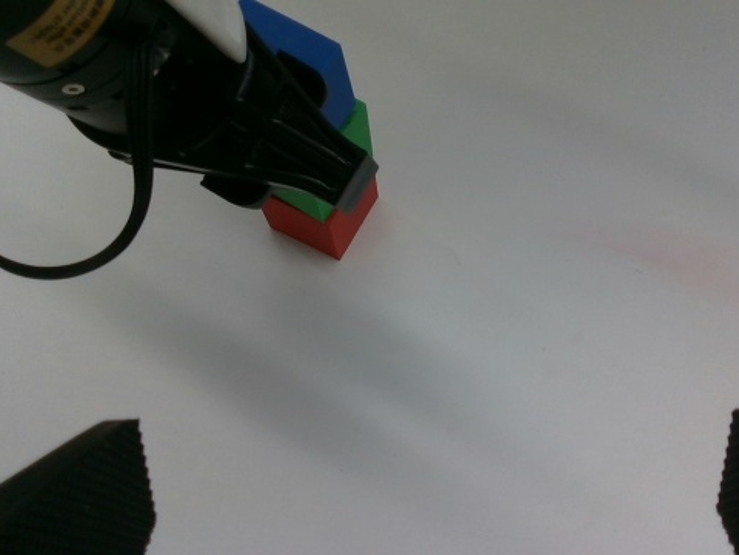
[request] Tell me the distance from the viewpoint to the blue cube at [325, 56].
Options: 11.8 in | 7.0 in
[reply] 11.8 in
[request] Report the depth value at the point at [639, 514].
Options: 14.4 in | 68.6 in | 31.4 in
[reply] 14.4 in
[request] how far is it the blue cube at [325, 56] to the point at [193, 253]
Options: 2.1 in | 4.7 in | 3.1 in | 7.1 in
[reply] 7.1 in
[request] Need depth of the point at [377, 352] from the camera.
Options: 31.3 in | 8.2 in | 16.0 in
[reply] 16.0 in
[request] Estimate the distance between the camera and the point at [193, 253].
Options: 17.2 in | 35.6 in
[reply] 17.2 in
